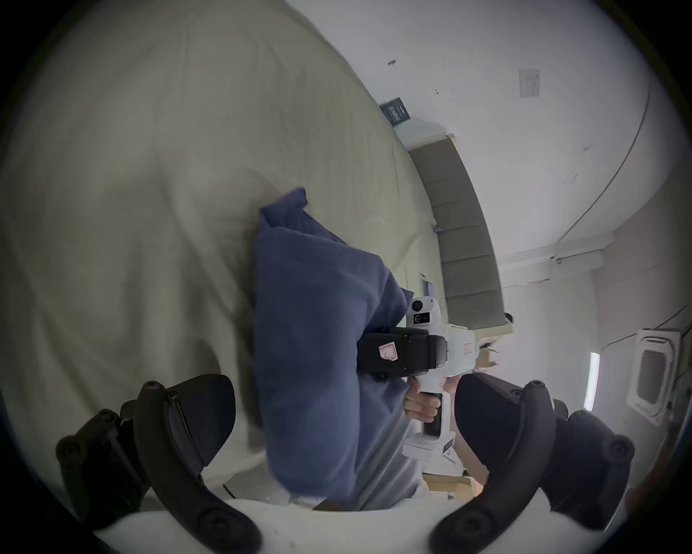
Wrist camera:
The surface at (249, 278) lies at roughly 12.7 centimeters from the camera.
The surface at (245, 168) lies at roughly 13.2 centimeters from the camera.
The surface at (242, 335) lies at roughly 11.5 centimeters from the camera.
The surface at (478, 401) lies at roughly 6.2 centimeters from the camera.
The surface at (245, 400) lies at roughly 10.3 centimeters from the camera.
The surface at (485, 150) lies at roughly 111.6 centimeters from the camera.
